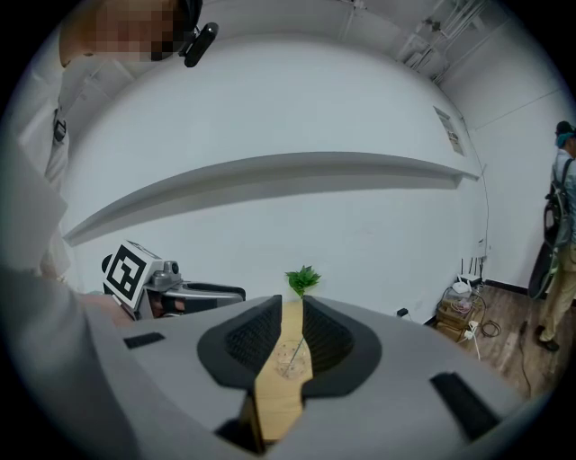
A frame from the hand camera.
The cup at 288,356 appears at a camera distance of 327 millimetres.
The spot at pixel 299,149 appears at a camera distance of 578 millimetres.
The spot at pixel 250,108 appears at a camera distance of 554 millimetres.
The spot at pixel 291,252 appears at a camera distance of 743 millimetres.
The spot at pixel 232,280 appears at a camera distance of 717 millimetres.
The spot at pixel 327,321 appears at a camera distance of 71 millimetres.
